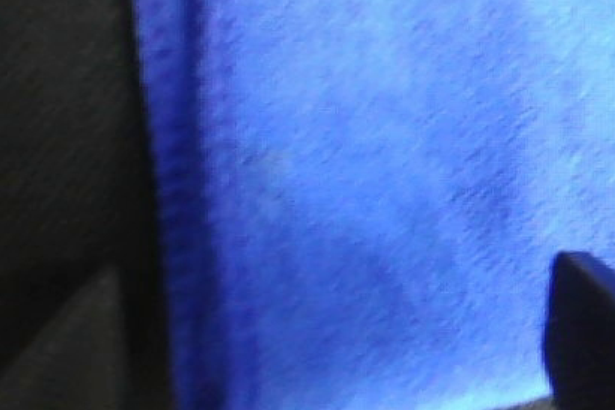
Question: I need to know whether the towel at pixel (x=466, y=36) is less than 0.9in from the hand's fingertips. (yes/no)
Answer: No.

